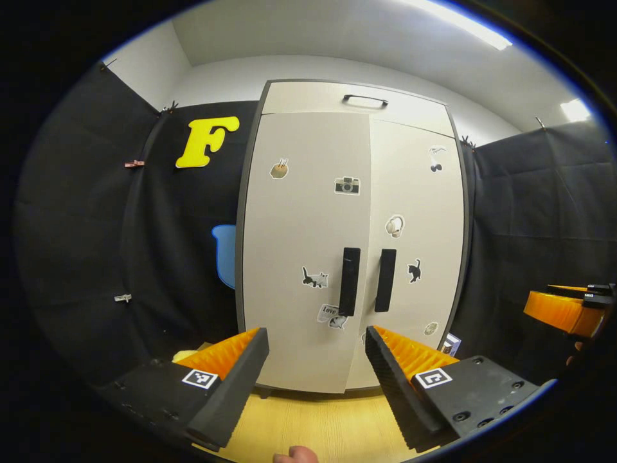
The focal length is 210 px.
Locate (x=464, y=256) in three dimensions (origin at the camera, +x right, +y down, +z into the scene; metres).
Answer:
(0.372, 0.068, 0.384)

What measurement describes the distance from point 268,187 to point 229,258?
22.27 inches

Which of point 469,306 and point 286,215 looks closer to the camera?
point 286,215

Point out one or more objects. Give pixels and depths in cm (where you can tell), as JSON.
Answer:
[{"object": "light wooden floor", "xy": [304, 424]}, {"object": "small box", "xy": [452, 345], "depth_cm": 41.5}, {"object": "pale shoe cabinet", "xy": [349, 212], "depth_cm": 41.1}]

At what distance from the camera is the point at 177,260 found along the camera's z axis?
81.4 cm

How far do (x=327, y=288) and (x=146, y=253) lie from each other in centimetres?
89.5

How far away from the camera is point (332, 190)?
1.360 ft

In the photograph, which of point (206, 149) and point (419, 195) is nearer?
point (419, 195)

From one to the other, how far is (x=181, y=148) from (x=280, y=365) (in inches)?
44.05

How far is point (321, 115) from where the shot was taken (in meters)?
0.417

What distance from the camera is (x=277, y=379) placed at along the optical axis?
417 mm

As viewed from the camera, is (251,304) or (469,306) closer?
(251,304)

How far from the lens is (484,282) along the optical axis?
77.3cm

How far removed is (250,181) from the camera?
0.428 metres

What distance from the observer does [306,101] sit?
0.452 meters

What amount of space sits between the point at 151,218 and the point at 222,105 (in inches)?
30.39

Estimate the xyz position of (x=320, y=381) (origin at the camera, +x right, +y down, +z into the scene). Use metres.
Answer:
(0.026, 0.458, 0.413)

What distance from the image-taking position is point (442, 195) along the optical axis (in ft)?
1.301
